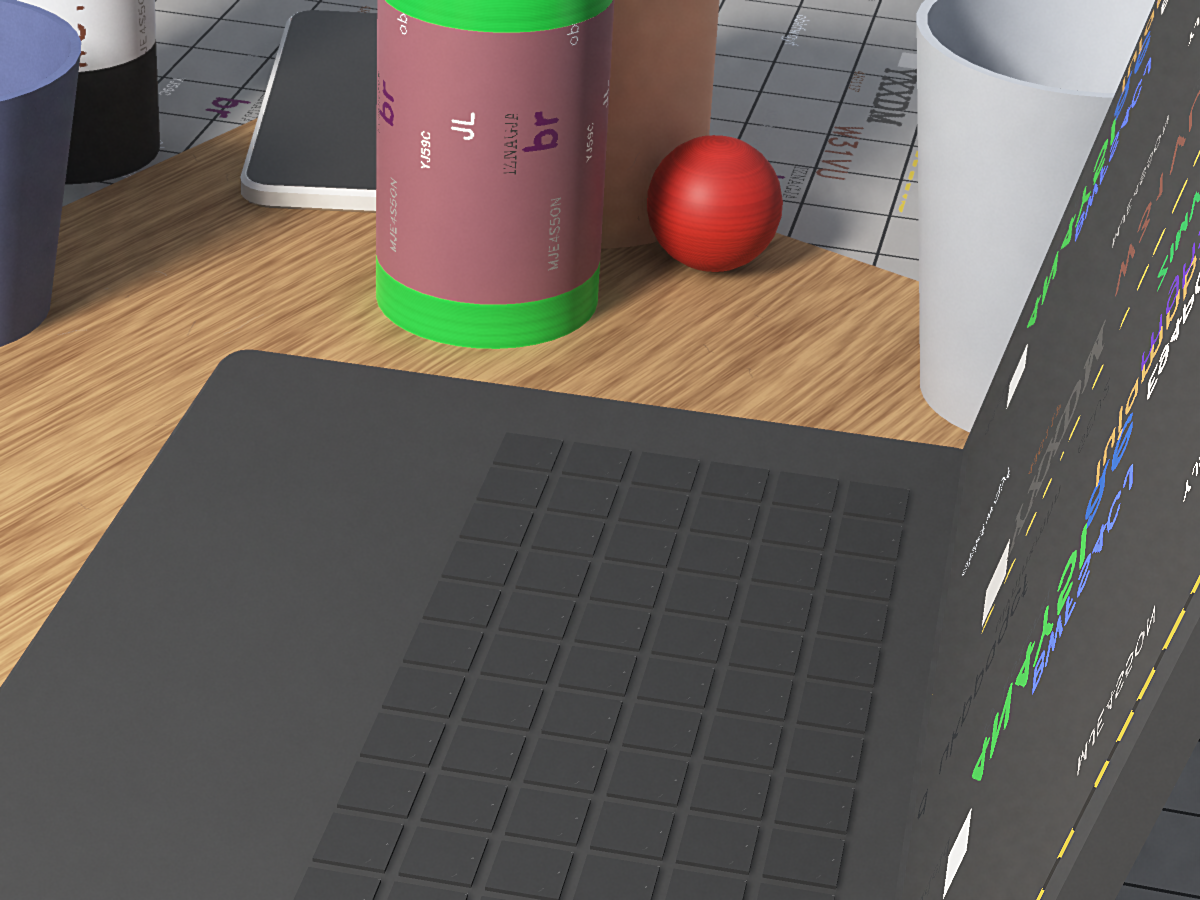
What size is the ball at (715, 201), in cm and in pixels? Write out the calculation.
Actual size ≈ 4.2 cm
Endpoints: (715, 135), (715, 271)
Size in the image = 271 - 135 = 136 px
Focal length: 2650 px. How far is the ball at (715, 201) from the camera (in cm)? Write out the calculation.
Distance from the camera = focal length × actual size / size in the image = 2650 × 4.2 / 136 = 81.8 cm
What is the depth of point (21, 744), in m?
0.60
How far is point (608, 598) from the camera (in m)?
0.66
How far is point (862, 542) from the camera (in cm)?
68.8
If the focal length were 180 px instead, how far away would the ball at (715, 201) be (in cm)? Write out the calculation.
Distance from the camera = focal length × actual size / size in the image = 180 × 4.2 / 136 = 5.6 cm
